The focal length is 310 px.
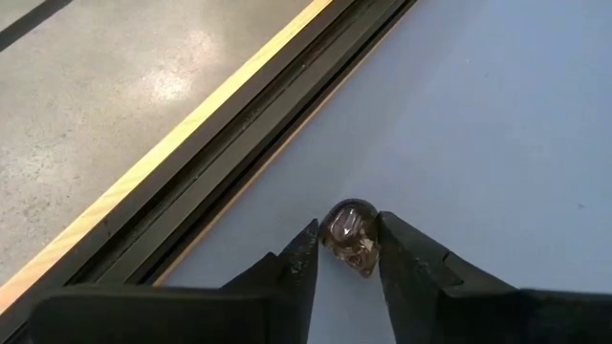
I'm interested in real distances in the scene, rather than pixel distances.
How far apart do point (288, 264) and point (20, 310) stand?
81mm

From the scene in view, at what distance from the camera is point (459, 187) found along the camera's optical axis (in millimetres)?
119

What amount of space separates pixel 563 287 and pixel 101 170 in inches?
42.37

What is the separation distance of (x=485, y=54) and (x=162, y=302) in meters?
0.157

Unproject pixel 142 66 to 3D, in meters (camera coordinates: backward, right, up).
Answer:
(-1.030, -0.559, 0.364)

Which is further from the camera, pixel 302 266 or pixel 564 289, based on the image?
pixel 564 289

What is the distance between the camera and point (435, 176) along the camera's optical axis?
0.119m

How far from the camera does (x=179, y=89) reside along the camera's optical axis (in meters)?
1.011

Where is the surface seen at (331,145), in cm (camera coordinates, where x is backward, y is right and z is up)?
(-12.1, 0.9, 1.1)

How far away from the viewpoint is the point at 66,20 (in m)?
1.069

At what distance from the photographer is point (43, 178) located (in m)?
0.901

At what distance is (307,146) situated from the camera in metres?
0.120

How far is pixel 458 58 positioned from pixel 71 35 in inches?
52.78

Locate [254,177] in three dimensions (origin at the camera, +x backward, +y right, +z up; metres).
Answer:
(-0.115, -0.020, -0.001)

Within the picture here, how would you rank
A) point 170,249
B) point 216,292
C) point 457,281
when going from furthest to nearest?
point 170,249 → point 457,281 → point 216,292

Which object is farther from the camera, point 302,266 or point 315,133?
point 315,133

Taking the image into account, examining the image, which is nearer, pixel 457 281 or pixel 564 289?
pixel 457 281

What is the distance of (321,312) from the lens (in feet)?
0.338

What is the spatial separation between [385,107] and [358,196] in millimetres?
40

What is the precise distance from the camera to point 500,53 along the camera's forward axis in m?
0.138

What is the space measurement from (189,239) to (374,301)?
0.218ft

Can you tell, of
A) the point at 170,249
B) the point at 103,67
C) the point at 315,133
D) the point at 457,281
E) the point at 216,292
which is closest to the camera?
the point at 216,292

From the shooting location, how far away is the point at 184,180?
10.1 centimetres
